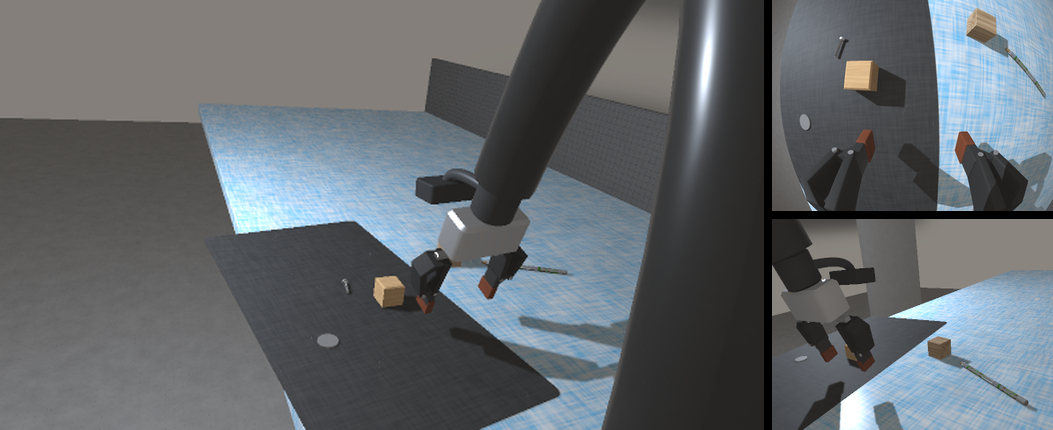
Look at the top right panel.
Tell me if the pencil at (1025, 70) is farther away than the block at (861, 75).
Yes.

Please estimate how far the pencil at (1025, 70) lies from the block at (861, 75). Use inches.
Around 9.6 in, point to point.

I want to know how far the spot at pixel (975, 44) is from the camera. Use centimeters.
Maybe 14.9 cm.

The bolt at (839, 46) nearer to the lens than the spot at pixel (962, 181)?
Yes.

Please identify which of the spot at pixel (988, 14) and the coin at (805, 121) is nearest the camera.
The spot at pixel (988, 14).

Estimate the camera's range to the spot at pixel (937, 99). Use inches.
Close to 5.9 in.

